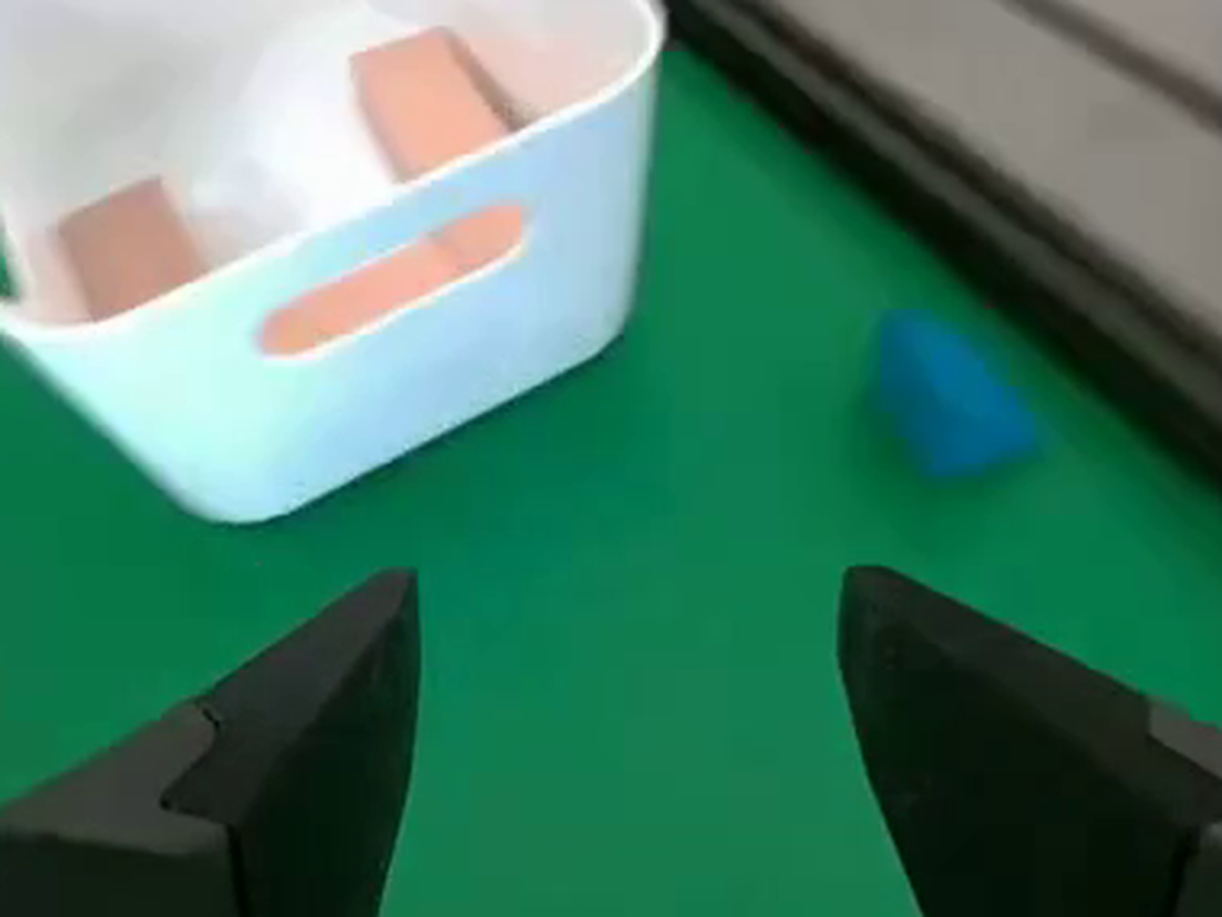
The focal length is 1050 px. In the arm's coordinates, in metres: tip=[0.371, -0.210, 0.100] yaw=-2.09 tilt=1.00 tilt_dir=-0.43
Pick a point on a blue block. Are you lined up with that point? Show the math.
Blue block: pixel (959, 419)
Where the gripper would land if lowered vertically: (659, 858)
Offset right in the picture: about 0.069 m
Offset up in the picture: about 0.082 m
Picture right, in the arm's axes = (cos(yaw), sin(yaw)) = (cos(-2.09), sin(-2.09)) = (-0.496, -0.868)
Picture up, in the arm's axes = (-sin(yaw), cos(yaw)) = (0.868, -0.496)
Move = offset right * picture right + offset up * picture up = 0.069 * (-0.496, -0.868) + 0.082 * (0.868, -0.496) = (0.037, -0.101) m
New position = tip + move = (0.371, -0.210) + (0.037, -0.101) = (0.408, -0.311) m
Distance to move = sqrt(0.037^2 + (-0.101)^2) = 0.108 m
Lined up (within 0.02 m)? 0.108 >= 0.02, so no
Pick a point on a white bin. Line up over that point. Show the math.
White bin: pixel (110, 33)
Where the gripper would land if lowered vertically: (659, 858)
Offset right in the picture: about -0.151 m
Offset up in the picture: about 0.238 m
Picture right, in the arm's axes = (cos(yaw), sin(yaw)) = (cos(-2.09), sin(-2.09)) = (-0.496, -0.868)
Picture up, in the arm's axes = (-sin(yaw), cos(yaw)) = (0.868, -0.496)
Move = offset right * picture right + offset up * picture up = -0.151 * (-0.496, -0.868) + 0.238 * (0.868, -0.496) = (0.281, 0.013) m
New position = tip + move = (0.371, -0.210) + (0.281, 0.013) = (0.652, -0.197) m
Distance to move = sqrt(0.281^2 + 0.013^2) = 0.281 m
Already lined up (within 0.02 m)? 0.281 >= 0.02, so no
